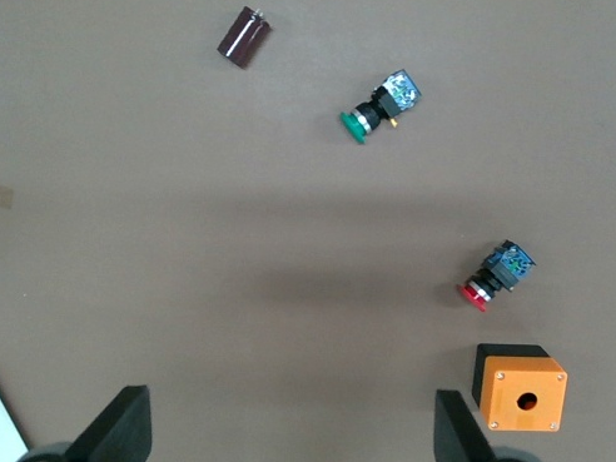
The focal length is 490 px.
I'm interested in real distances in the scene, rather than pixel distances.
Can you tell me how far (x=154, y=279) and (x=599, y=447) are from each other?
1.875 feet

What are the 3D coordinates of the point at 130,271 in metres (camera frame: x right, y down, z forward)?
(-0.198, 0.045, 0.552)

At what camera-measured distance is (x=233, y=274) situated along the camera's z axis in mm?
549

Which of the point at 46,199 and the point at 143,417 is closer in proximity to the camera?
the point at 143,417

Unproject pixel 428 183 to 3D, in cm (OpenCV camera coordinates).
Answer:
(13.0, -5.1, 51.6)

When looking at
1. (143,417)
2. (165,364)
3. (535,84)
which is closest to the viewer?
(143,417)

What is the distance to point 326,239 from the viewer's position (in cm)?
53.5

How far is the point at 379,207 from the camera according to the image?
524 mm

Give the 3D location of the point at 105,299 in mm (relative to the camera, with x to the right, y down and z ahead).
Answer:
(-230, 78, 562)

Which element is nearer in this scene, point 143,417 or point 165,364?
point 143,417

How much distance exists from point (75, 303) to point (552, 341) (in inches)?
21.74

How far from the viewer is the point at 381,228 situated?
529mm

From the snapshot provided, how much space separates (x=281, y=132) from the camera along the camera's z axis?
1.674 ft

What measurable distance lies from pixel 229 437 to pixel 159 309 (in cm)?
18.1

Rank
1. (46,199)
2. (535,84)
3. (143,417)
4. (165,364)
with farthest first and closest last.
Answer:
1. (165,364)
2. (46,199)
3. (535,84)
4. (143,417)

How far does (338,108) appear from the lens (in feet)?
1.65

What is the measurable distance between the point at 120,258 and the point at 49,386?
18.8 cm

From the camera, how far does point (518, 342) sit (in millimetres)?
553

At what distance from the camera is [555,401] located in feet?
1.64

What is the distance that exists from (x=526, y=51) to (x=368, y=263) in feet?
0.90

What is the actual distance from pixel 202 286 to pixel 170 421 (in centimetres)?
18.0

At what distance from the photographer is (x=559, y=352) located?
0.55 meters

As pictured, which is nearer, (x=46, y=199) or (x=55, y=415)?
(x=46, y=199)
